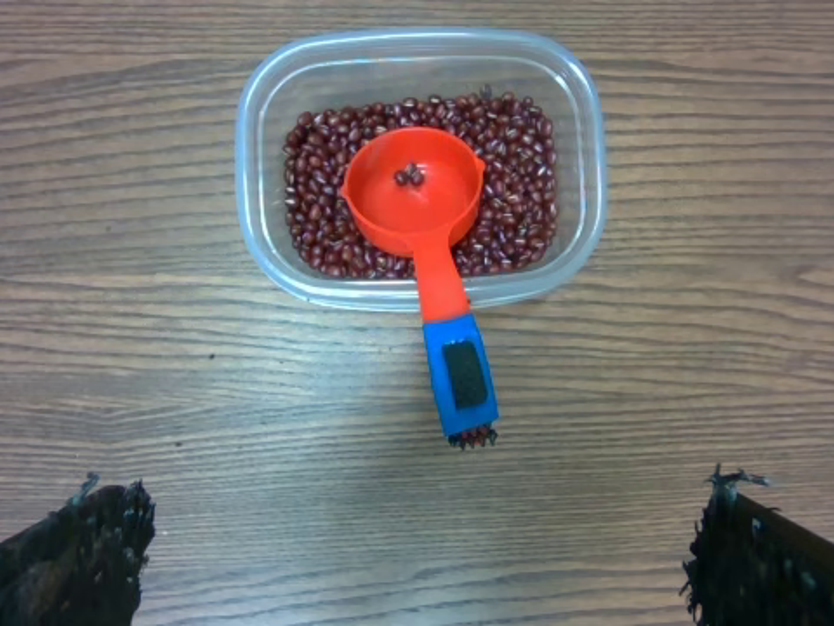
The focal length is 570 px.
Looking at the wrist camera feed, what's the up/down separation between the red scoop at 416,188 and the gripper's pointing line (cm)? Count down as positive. -1.2
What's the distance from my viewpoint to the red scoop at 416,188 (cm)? 27.2
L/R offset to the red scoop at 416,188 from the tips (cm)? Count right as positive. -0.8
